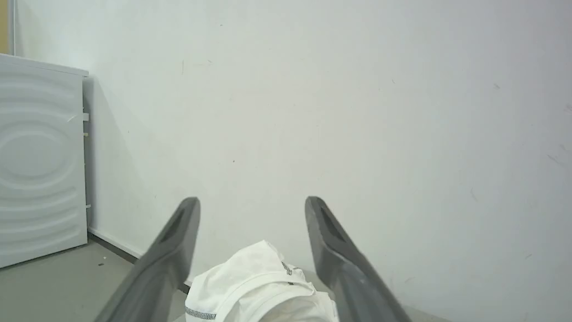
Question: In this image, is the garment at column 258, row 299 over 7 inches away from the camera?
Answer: yes

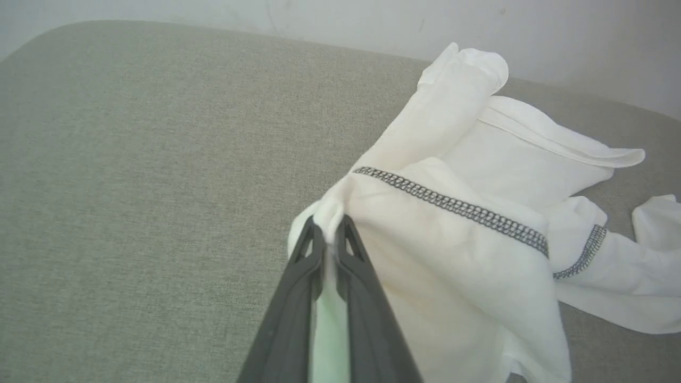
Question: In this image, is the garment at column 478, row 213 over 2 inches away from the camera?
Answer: yes

